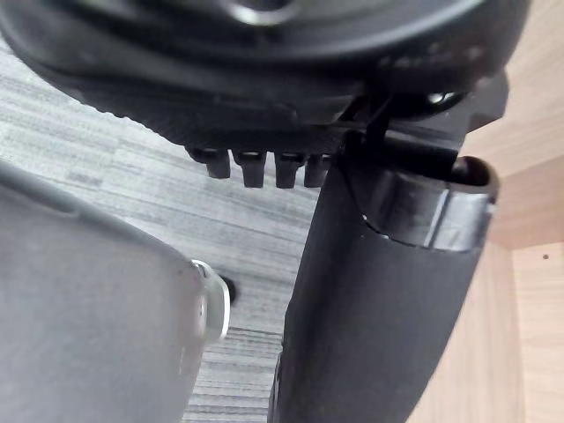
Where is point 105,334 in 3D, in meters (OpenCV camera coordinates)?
(-0.064, 0.037, 0.091)

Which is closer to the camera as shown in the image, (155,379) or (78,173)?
(155,379)

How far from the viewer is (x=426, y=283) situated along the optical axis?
0.045 metres

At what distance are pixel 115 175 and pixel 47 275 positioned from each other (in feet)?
1.537

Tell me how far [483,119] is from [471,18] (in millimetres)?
34

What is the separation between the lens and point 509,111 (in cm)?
33.9

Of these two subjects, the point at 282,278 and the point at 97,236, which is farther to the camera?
the point at 282,278

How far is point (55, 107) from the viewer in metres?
0.453

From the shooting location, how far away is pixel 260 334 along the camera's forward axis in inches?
19.32

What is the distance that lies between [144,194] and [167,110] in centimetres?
48.4

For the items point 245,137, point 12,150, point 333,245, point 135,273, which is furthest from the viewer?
point 12,150

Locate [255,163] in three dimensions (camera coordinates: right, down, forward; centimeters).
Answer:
(-2.0, -3.4, 14.2)

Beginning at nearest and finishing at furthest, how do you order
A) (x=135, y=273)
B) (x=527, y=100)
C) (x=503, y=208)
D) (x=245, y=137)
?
(x=245, y=137) → (x=135, y=273) → (x=527, y=100) → (x=503, y=208)

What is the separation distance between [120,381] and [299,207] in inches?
19.82

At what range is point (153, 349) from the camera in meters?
0.117

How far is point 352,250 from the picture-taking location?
0.149 feet

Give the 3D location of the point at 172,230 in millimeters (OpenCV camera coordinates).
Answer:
(-215, 8, 475)

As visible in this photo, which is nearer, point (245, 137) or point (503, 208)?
point (245, 137)

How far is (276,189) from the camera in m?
0.571

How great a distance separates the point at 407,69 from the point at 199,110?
38 millimetres

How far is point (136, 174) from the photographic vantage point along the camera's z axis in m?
0.475

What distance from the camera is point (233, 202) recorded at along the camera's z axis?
20.84 inches

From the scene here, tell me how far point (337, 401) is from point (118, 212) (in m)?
0.503
